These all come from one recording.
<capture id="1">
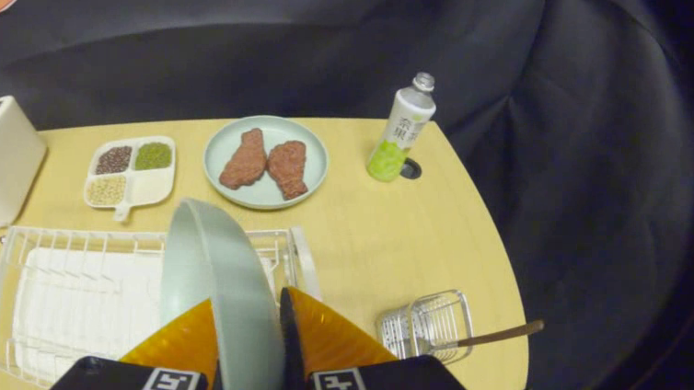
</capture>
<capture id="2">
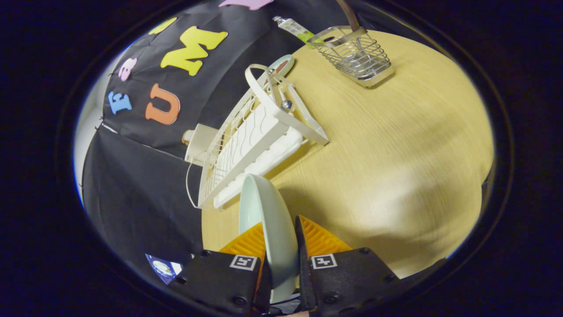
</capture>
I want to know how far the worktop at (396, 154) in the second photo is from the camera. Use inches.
4.3
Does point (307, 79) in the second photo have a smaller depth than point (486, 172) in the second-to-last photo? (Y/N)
Y.
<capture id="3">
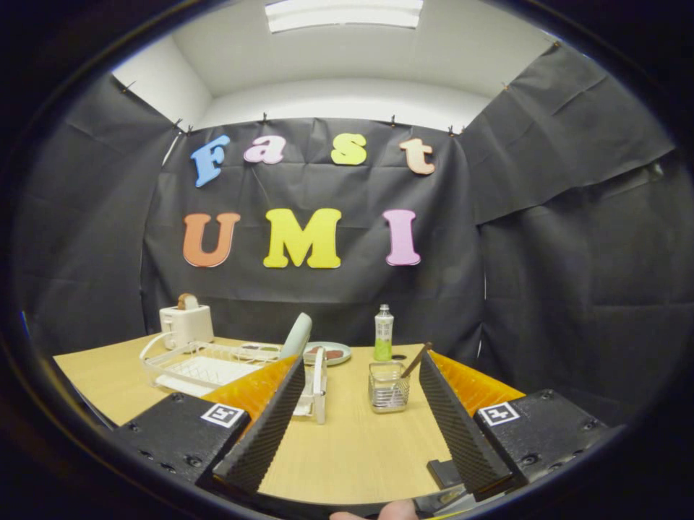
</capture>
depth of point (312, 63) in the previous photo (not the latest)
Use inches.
13.0
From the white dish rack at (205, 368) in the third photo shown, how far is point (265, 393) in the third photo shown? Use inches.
22.3
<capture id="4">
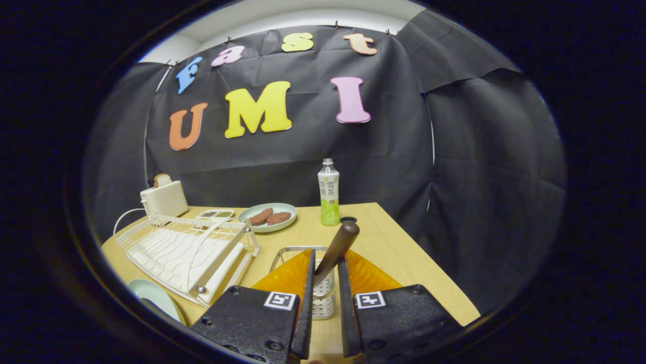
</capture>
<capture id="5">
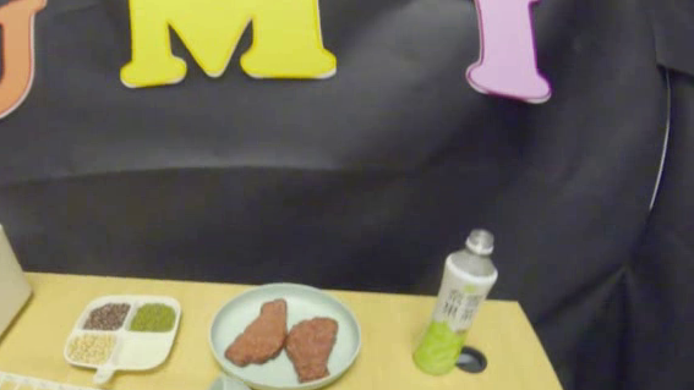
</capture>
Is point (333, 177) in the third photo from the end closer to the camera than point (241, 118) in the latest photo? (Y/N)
N.
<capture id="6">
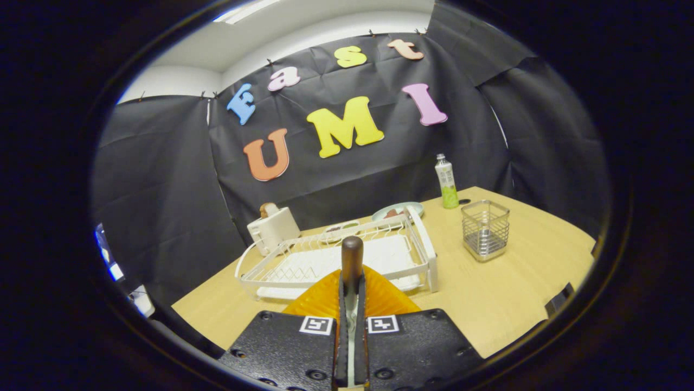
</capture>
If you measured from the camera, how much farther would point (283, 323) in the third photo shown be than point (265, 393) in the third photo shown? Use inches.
35.0
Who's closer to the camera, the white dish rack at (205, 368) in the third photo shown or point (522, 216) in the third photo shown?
white dish rack at (205, 368) in the third photo shown
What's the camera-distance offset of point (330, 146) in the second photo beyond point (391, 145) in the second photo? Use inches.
2.4
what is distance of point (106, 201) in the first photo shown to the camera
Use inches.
13.8
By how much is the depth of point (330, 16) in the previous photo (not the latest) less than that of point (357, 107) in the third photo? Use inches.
25.6
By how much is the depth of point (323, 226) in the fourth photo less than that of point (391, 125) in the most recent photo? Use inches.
13.3
